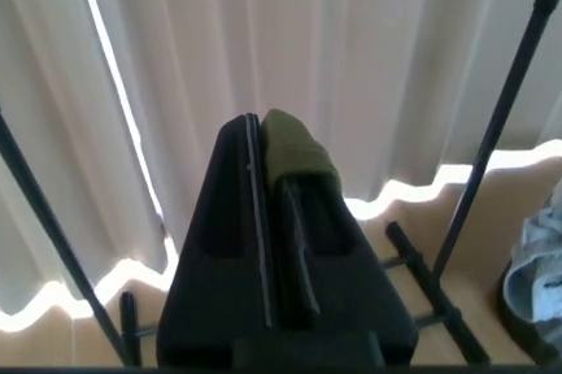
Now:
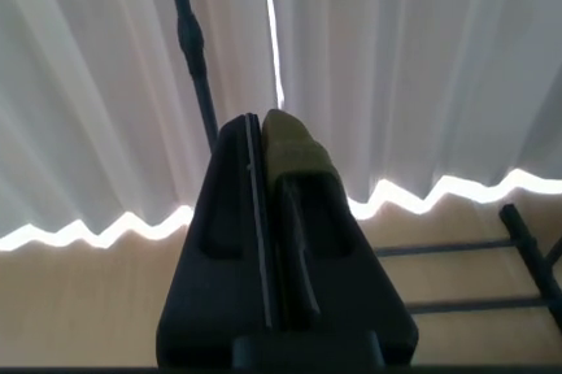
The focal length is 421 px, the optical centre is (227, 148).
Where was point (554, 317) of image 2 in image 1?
[450, 332]
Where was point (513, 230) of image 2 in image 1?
[400, 247]
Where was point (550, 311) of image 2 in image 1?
[445, 326]
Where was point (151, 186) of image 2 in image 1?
[0, 266]
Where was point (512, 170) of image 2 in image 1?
[386, 182]
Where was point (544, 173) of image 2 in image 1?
[414, 180]
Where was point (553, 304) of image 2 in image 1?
[446, 319]
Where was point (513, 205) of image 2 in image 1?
[396, 223]
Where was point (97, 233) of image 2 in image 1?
out of view
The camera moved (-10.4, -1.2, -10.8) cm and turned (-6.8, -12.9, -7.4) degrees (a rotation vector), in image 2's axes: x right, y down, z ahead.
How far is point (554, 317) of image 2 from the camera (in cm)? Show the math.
In image 1: (450, 332)
Lens distortion: too large to triangulate
Depth: about 98.3 cm
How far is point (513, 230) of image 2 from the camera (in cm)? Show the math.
In image 1: (400, 247)
Lens distortion: small
Corrected for the turn = (400, 247) rotated by (6.8, 12.9, 7.4) degrees = (504, 234)
Shift in x = 504 - 513 = -9 px, too small to triangulate
Depth: about 112.9 cm
